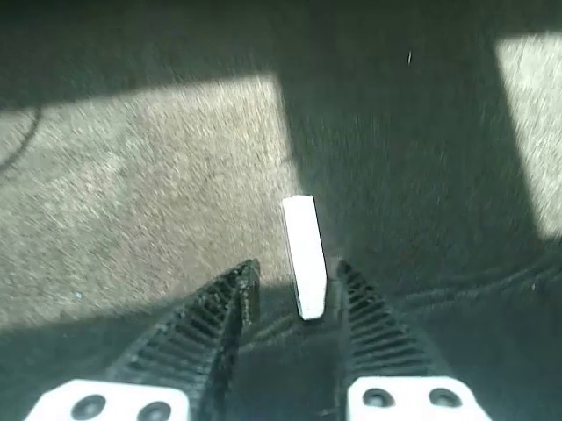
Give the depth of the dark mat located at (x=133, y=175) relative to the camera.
Maybe 23 cm.
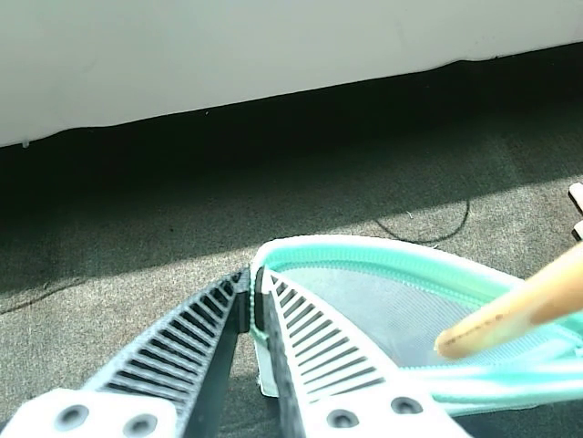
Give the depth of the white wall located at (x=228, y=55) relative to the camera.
Maybe 23 cm.
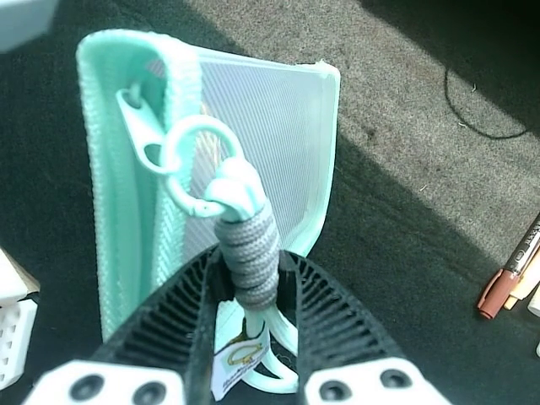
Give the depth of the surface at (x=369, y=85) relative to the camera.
Maybe 33 cm.
